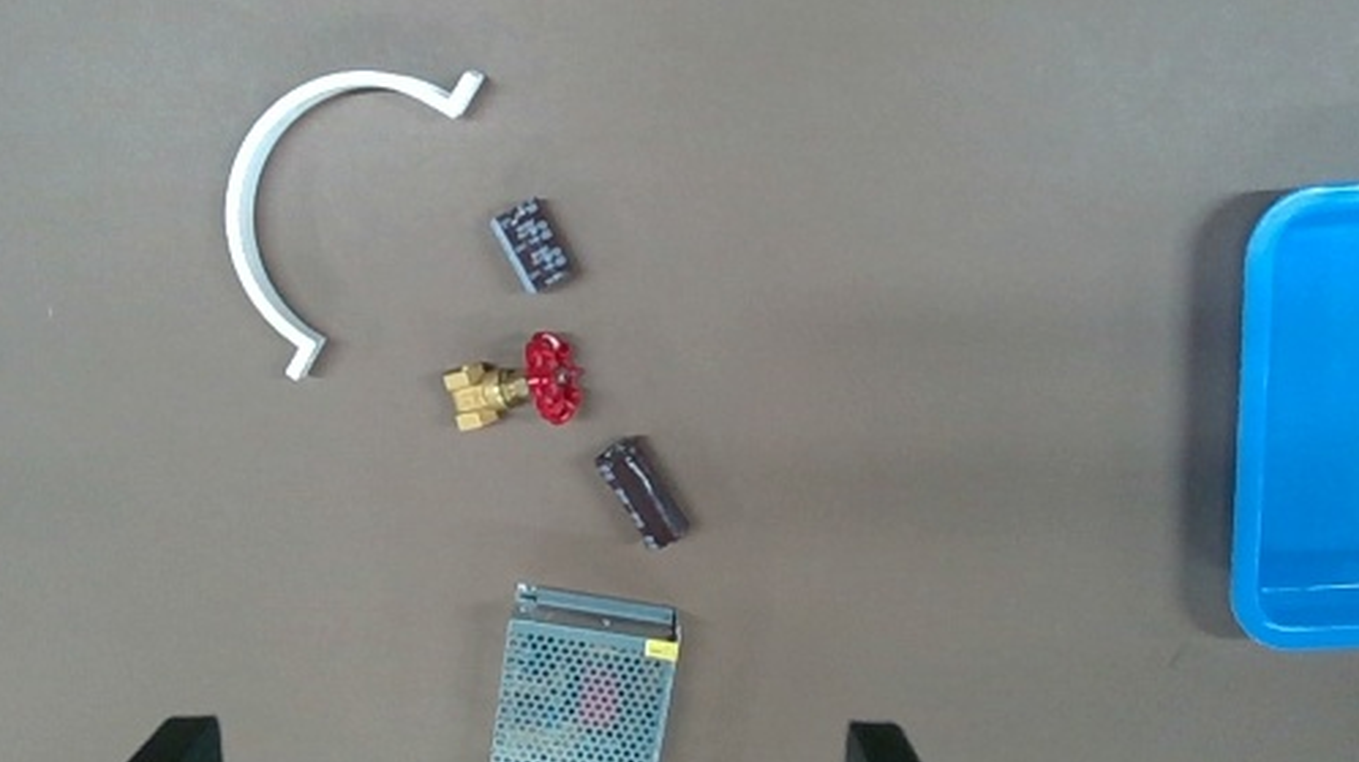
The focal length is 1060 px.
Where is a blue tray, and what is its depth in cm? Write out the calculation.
Position in the image: (1349, 376)
Opposite edges: (1346, 186), (1346, 646)
Size in the image = 646 - 186 = 460 px
Real size ~ 26.2 cm
Distance from the camera = focal length * real size / size in the image = 1060 * 26.2 / 460 = 60.4 cm
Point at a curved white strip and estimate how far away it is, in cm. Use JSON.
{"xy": [260, 140], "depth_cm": 57.8}
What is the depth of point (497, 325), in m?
0.613
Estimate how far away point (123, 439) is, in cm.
63.1
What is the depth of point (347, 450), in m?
0.629
